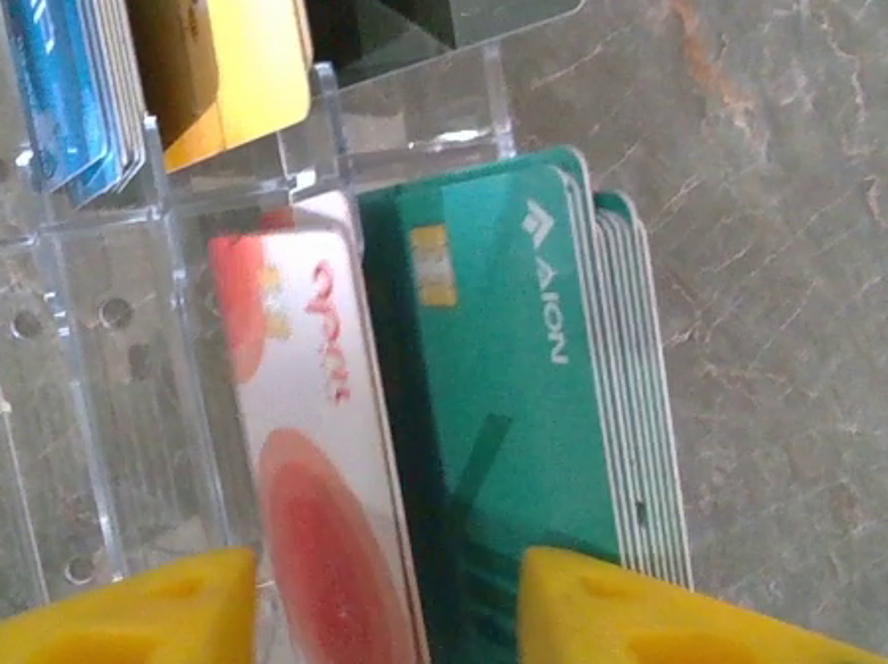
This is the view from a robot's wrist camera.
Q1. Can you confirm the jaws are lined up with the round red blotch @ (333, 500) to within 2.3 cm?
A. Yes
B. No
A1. A

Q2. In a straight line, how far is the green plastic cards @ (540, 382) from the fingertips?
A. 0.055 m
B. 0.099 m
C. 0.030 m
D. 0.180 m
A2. C

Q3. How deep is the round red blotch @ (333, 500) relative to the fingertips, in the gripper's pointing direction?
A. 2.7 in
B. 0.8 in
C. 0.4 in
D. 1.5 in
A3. B

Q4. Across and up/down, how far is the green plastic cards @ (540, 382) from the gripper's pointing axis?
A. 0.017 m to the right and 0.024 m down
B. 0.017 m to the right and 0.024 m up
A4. B

